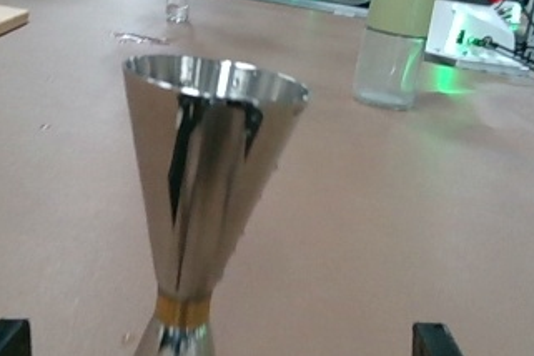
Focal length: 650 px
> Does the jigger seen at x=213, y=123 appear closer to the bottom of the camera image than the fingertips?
no
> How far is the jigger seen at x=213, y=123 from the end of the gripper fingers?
5.8cm
